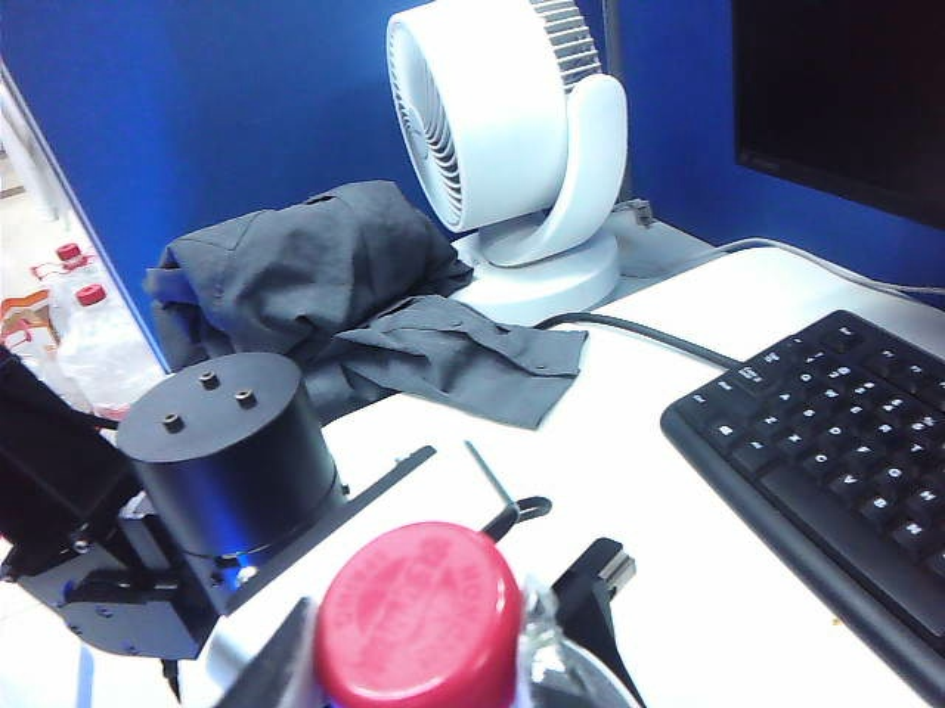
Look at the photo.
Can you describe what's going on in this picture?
A white desk against blue partitions holds a white fan, a crumpled dark grey cloth, a black keyboard and part of a dark screen. In the foreground, a bottle with a red cap sits near black gripper parts, with a black cylindrical device to the left. More clear bottles with red caps are visible past the partition on the far left.
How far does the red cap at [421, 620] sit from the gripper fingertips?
5mm.
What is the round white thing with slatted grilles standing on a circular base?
It's a white desk fan.
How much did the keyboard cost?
Can't tell from the photo.
